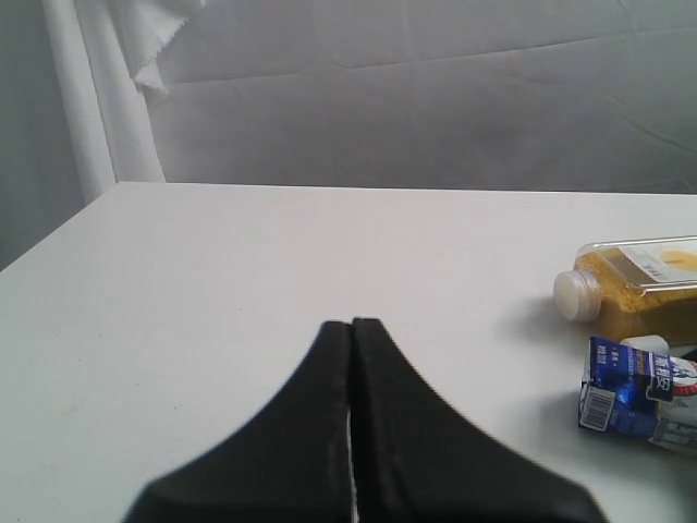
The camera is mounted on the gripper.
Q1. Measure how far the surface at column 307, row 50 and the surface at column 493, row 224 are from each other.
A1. Around 0.445 m

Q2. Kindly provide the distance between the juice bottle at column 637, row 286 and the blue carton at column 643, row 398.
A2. Around 0.106 m

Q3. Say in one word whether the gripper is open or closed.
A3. Closed

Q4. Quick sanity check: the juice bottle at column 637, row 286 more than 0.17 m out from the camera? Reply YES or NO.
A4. YES

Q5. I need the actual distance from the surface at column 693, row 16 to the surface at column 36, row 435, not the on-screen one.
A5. Around 0.968 m

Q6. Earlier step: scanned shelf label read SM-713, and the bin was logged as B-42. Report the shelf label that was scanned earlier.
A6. SM-713

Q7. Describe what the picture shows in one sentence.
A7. A dark gripper reaches over a mostly empty white table, with a white-capped clear container of orange-yellow contents and a blue package at the right edge and a grey sheet behind.

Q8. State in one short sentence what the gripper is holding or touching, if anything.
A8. The gripper is not holding or touching any object.

